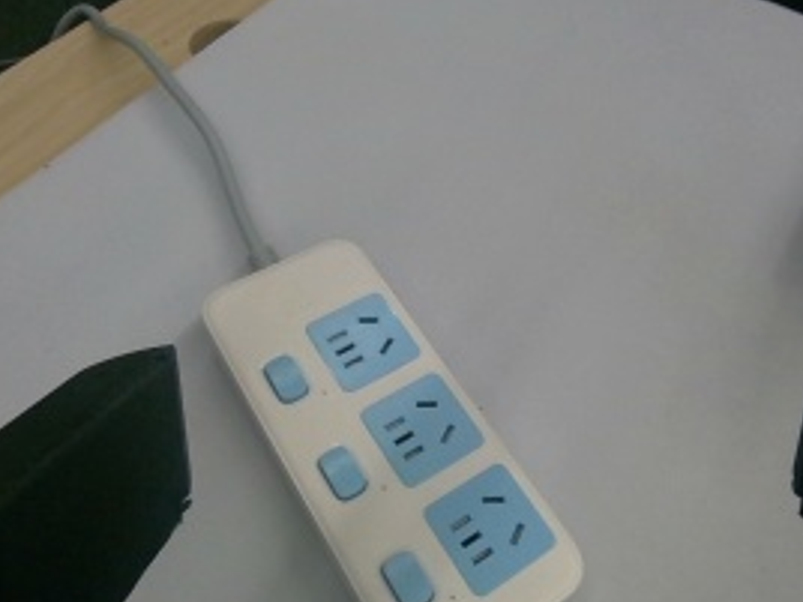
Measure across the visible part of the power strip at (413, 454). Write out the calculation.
True size ≈ 6.9 cm
Endpoints: (312, 512), (481, 416)
Size in the image = sqrt((481 - 312)^2 + (512 - 416)^2) = 194 px
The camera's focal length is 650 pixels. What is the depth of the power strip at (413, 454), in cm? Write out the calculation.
Depth = focal length * true size / size in the image = 650 * 6.9 / 194 = 23.1 cm
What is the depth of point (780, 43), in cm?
42.5
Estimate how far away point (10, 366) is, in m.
0.262
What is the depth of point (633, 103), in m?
0.381
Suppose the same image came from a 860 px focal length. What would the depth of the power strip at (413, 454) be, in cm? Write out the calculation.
Depth = focal length * true size / size in the image = 860 * 6.9 / 194 = 30.6 cm
